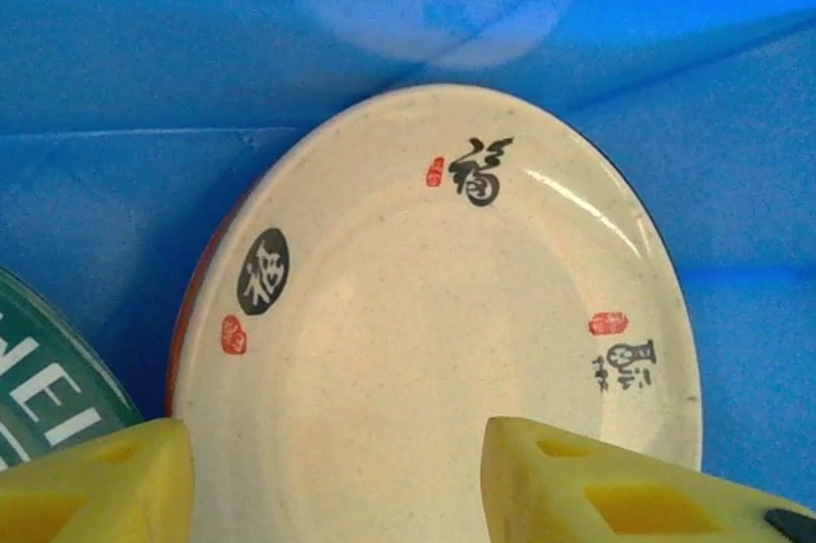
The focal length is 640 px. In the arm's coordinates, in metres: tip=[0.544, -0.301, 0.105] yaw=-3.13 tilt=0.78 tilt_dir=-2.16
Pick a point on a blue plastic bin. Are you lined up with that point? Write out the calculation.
Blue plastic bin: pixel (79, 29)
Where the gripper would land, going straight down: (250, 420)
Gap right in the picture: about -0.038 m
Gap up in the picture: about 0.061 m
Picture right, in the arm's axes = (cos(yaw), sin(yaw)) = (cos(-3.13), sin(-3.13)) = (-1.000, -0.012)
Picture up, in the arm's axes = (-sin(yaw), cos(yaw)) = (0.012, -1.000)
Move = gap right * picture right + gap up * picture up = -0.038 * (-1.000, -0.012) + 0.061 * (0.012, -1.000) = (0.039, -0.061) m
Target = tip + move = (0.544, -0.301) + (0.039, -0.061) = (0.583, -0.362) m
Length of the move = sqrt(0.039^2 + (-0.061)^2) = 0.072 m
Lined up (within 0.02 m)? 0.072 >= 0.02, so no
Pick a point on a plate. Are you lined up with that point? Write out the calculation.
Plate: pixel (445, 265)
Where the gripper would land, going straight down: (250, 420)
Gap right in the picture: about 0.056 m
Gap up in the picture: about 0.032 m
Picture right, in the arm's axes = (cos(yaw), sin(yaw)) = (cos(-3.13), sin(-3.13)) = (-1.000, -0.012)
Picture up, in the arm's axes = (-sin(yaw), cos(yaw)) = (0.012, -1.000)
Move = gap right * picture right + gap up * picture up = 0.056 * (-1.000, -0.012) + 0.032 * (0.012, -1.000) = (-0.056, -0.033) m
Target = tip + move = (0.544, -0.301) + (-0.056, -0.033) = (0.488, -0.334) m
Length of the move = sqrt((-0.056)^2 + (-0.033)^2) = 0.065 m
Lined up (within 0.02 m)? 0.065 >= 0.02, so no
